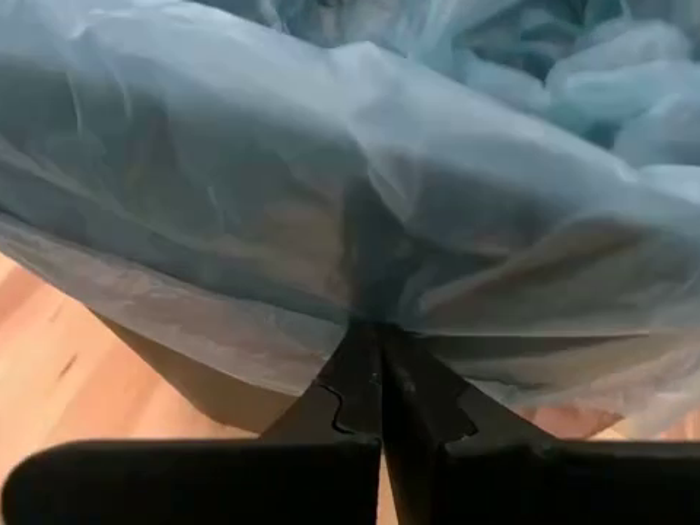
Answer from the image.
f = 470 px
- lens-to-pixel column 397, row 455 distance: 3 inches
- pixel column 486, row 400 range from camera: 3 inches
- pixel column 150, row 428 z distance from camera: 10 inches
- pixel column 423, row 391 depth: 3 inches
